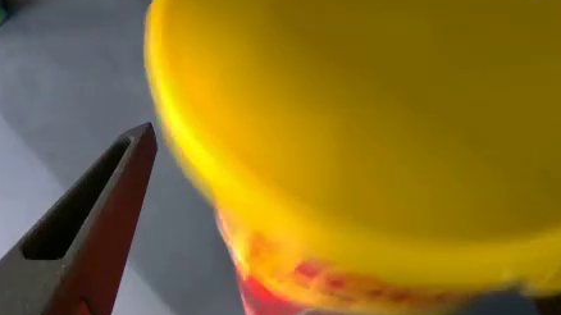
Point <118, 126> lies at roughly 30.4 centimeters from the camera.
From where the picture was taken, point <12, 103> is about 31.7 centimeters away.
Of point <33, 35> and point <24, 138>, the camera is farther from point <33, 35>.
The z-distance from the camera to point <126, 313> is 23.1 centimeters.
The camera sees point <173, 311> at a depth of 23.2 centimeters.
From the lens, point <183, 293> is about 23.7 centimeters away.
